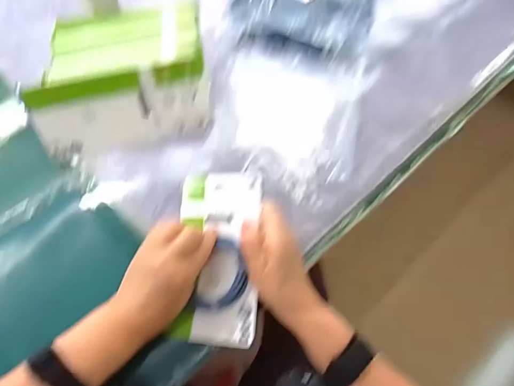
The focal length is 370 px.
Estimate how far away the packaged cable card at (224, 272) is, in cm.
41.6
